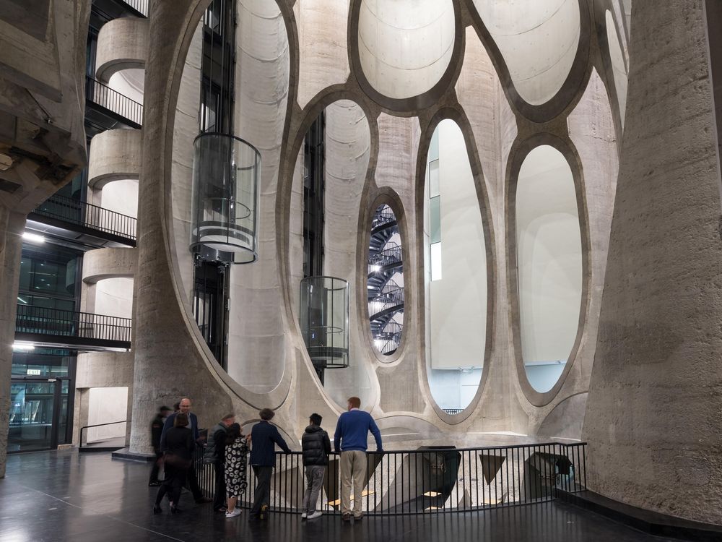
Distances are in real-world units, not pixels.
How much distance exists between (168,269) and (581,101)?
14.1m

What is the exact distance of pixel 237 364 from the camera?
2064 cm

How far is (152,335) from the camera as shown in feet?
49.4

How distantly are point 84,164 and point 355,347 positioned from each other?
18.0m

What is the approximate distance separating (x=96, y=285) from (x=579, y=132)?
729 inches

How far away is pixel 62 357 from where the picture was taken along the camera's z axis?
21422mm

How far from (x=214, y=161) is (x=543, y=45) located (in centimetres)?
1114

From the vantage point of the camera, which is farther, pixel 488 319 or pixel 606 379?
pixel 488 319

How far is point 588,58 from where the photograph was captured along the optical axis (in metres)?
16.4

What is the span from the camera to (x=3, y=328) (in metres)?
11.4

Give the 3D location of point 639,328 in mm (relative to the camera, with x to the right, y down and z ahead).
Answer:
(3633, 749, 7645)

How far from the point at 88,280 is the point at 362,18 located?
46.4 feet

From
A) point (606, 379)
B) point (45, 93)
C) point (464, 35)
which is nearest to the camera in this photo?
point (45, 93)

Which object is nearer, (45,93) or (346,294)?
(45,93)

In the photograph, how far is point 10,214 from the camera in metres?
11.2

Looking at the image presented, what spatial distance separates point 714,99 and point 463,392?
25763 millimetres

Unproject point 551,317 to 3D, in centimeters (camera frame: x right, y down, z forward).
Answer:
(713, 175, 2195)

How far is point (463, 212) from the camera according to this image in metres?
29.4

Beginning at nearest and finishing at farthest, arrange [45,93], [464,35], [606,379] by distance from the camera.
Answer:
1. [45,93]
2. [606,379]
3. [464,35]

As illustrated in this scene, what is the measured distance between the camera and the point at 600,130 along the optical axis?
62.7 ft

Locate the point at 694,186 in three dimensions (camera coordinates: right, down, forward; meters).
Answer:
(4.03, -1.03, 7.08)

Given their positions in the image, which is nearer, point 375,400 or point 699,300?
point 699,300

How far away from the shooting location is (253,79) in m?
22.4
